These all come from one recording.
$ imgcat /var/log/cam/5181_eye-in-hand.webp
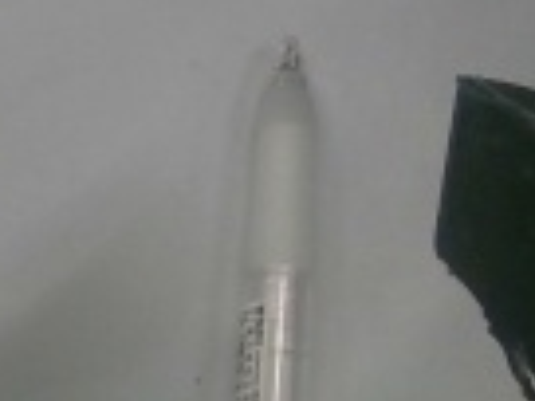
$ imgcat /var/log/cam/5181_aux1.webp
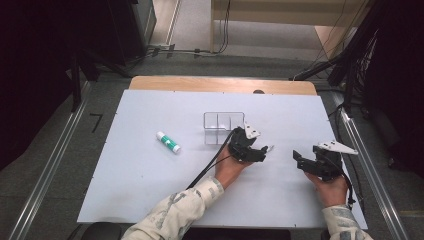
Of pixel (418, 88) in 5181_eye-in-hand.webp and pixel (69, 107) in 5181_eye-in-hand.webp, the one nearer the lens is pixel (69, 107) in 5181_eye-in-hand.webp.
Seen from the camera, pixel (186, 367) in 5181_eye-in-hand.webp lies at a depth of 15 centimeters.
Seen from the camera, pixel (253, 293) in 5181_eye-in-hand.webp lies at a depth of 16 centimeters.
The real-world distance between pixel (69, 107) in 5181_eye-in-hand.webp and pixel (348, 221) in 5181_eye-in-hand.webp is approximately 6 centimeters.
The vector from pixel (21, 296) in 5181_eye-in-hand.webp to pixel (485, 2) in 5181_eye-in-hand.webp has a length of 13 centimeters.
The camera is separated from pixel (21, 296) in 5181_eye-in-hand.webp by 15 centimeters.
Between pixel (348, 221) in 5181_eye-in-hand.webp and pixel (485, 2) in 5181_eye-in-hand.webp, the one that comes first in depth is pixel (348, 221) in 5181_eye-in-hand.webp.
